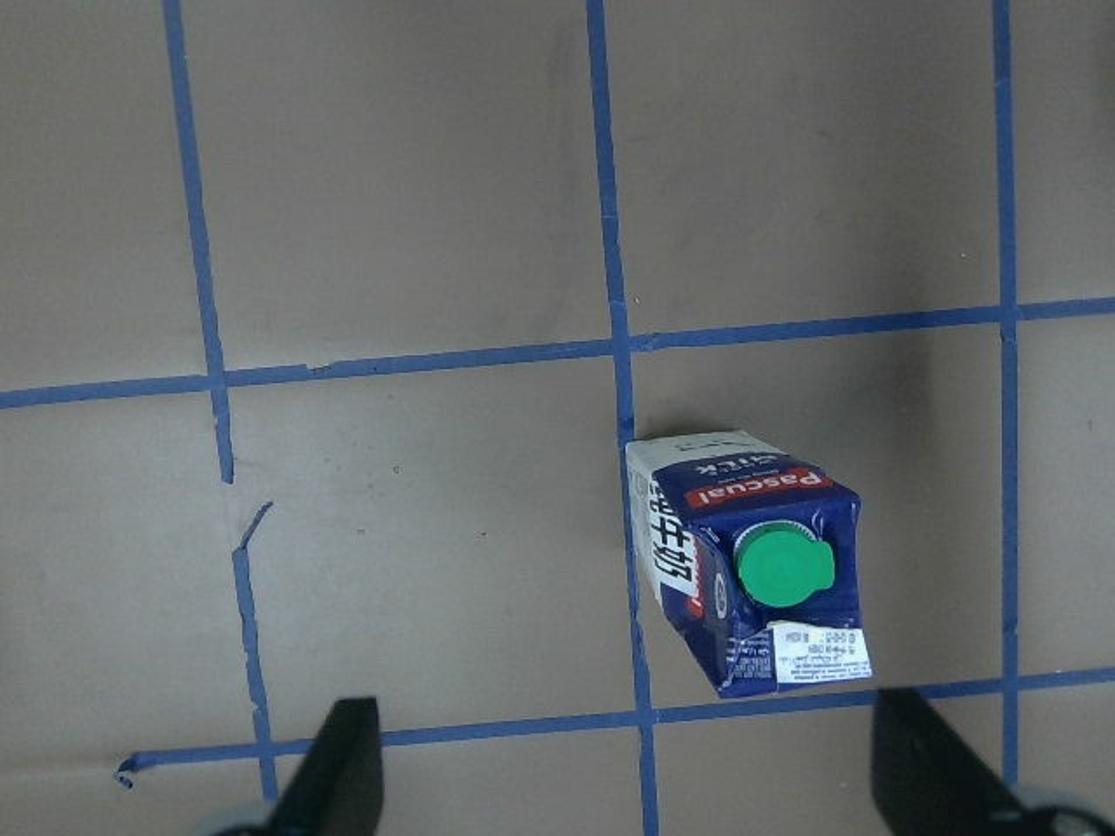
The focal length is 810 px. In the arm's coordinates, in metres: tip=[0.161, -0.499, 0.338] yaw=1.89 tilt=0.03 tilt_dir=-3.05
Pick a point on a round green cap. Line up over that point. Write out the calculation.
Round green cap: pixel (784, 565)
Where the gripper would land: (579, 476)
Error right in the picture ≈ 0.074 m
Error up in the picture ≈ -0.008 m
Picture right, in the arm's axes = (cos(yaw), sin(yaw)) = (cos(1.89), sin(1.89)) = (-0.314, 0.949)
Picture up, in the arm's axes = (-sin(yaw), cos(yaw)) = (-0.949, -0.314)
Move = error right × picture right + error up × picture up = 0.074 × (-0.314, 0.949) + (-0.008) × (-0.949, -0.314) = (-0.016, 0.073) m
Goal = tip + move = (0.161, -0.499) + (-0.016, 0.073) = (0.145, -0.426) m
Distance to move = √((-0.016)² + 0.073²) = 0.075 m
Lined up before the move (within 0.02 m)? 0.075 ≥ 0.02, so no
